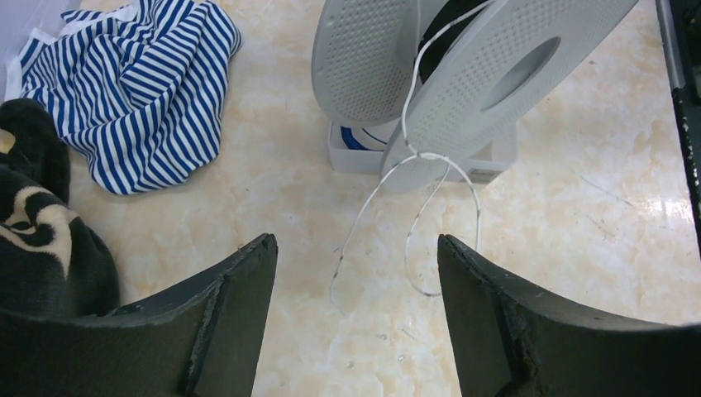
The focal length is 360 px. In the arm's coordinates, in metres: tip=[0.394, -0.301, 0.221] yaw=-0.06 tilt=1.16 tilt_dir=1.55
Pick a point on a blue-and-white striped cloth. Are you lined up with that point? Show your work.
Blue-and-white striped cloth: at (125, 78)
Going straight down, the gripper lands at: (373, 279)
Offset right in the image ≈ -0.241 m
Offset up in the image ≈ 0.187 m
Image right, in the arm's axes = (cos(yaw), sin(yaw)) = (cos(-0.06), sin(-0.06)) = (0.998, -0.060)
Image up, in the arm's axes = (-sin(yaw), cos(yaw)) = (0.060, 0.998)
Move = offset right × image right + offset up × image up = -0.241 × (0.998, -0.060) + 0.187 × (0.060, 0.998) = (-0.229, 0.201) m
Goal = tip + move = (0.394, -0.301) + (-0.229, 0.201) = (0.165, -0.100) m
Distance to move = √((-0.229)² + 0.201²) = 0.305 m
Lined up (within 0.02 m)? 0.305 ≥ 0.02, so no
